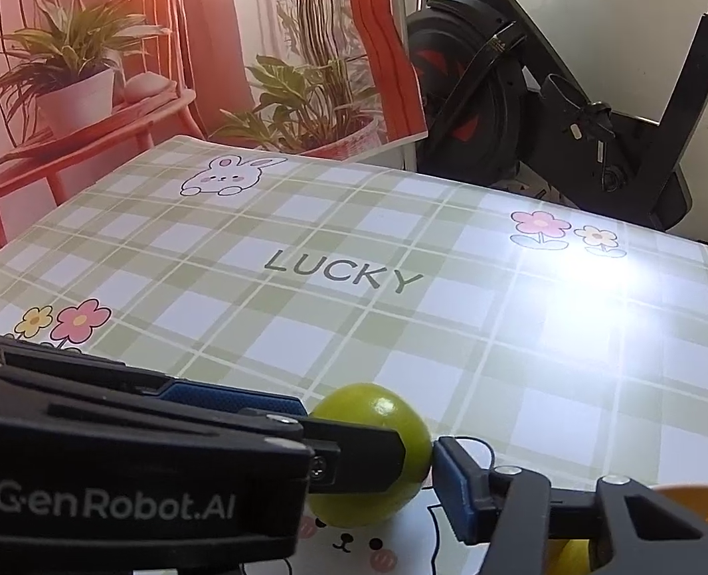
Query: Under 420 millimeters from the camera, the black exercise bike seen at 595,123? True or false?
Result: False
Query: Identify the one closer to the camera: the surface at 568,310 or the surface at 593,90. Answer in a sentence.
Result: The surface at 568,310 is closer to the camera.
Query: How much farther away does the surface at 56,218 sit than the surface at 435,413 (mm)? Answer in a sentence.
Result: The surface at 56,218 is farther by 187 millimeters.
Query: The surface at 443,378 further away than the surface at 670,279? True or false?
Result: False
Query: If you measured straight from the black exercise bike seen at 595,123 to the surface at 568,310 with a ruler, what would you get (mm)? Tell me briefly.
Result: Straight line: 539 millimeters.
